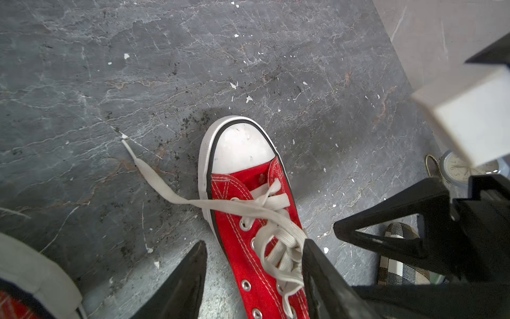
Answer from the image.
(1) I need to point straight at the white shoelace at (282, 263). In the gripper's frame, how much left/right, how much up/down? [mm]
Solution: Right by 19 mm and down by 33 mm.
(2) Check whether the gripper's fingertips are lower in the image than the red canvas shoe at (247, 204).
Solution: Yes.
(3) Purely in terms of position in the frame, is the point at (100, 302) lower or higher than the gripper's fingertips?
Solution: Lower.
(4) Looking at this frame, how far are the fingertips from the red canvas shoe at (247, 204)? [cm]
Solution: Roughly 4.0 cm.
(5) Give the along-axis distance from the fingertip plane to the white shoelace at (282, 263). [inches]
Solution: Roughly 0.7 in.
